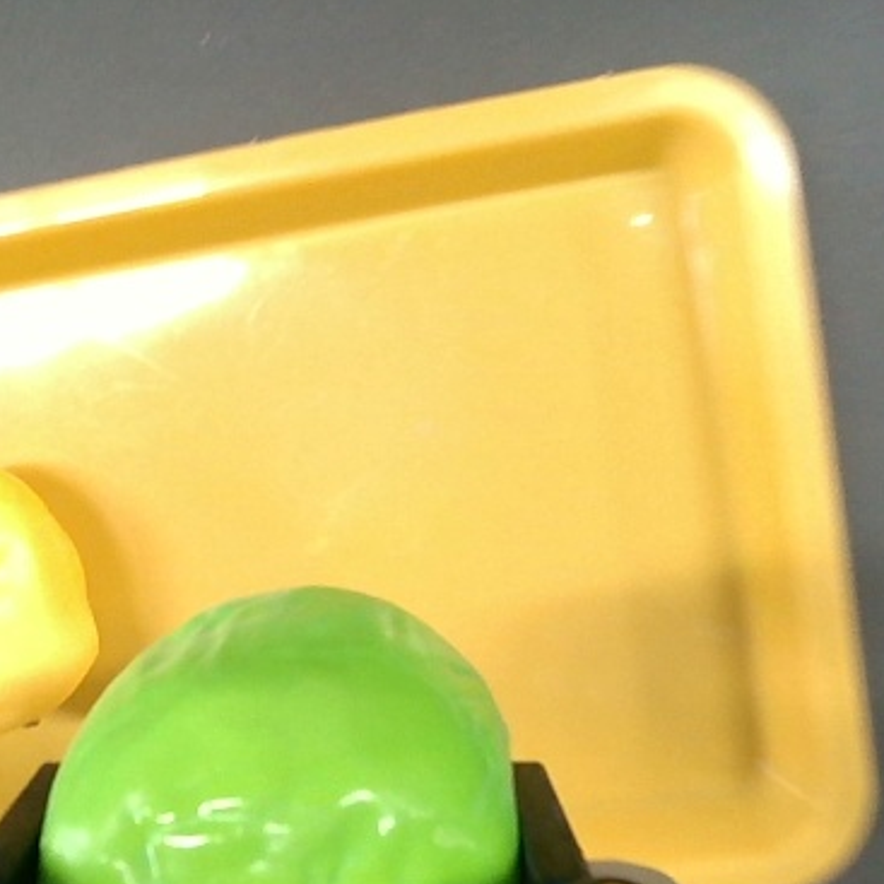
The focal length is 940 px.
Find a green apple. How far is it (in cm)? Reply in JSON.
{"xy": [275, 880], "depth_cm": 11.5}
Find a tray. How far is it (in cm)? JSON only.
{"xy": [468, 362], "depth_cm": 31.7}
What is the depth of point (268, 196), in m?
0.295
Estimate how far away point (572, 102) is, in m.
0.280
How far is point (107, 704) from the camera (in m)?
0.136
